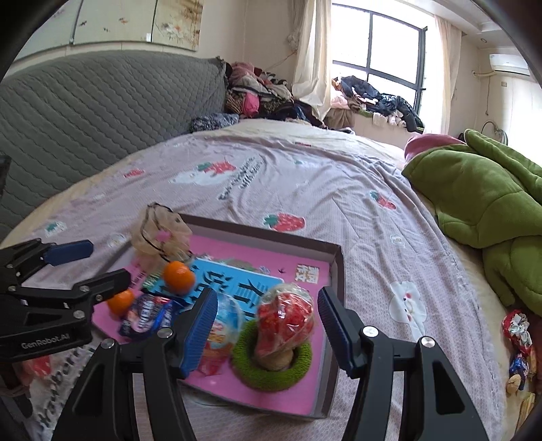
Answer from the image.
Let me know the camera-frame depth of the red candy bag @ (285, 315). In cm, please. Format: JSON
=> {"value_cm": 14.5}
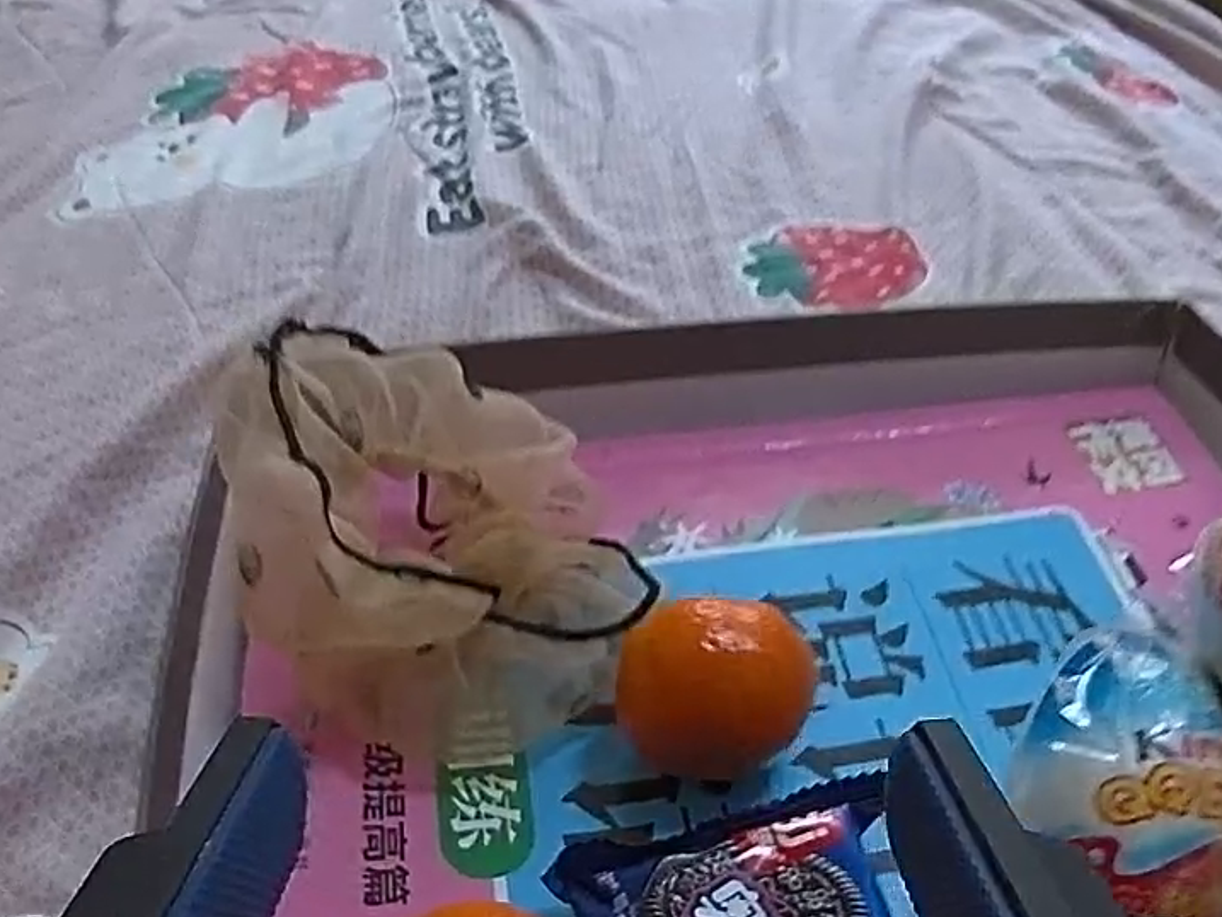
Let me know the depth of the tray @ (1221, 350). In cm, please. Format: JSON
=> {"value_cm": 29.5}
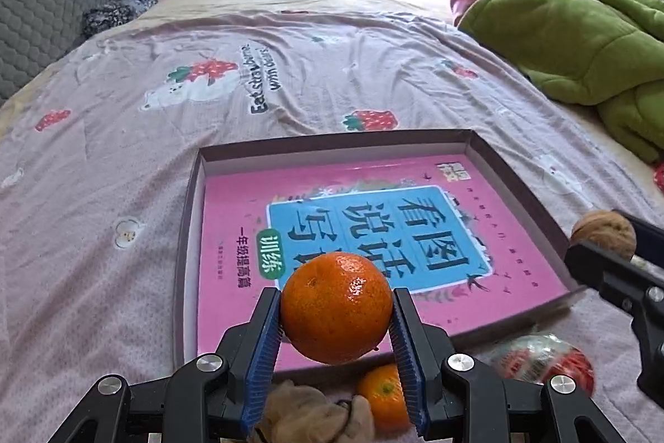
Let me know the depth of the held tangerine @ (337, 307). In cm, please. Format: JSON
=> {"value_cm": 10.3}
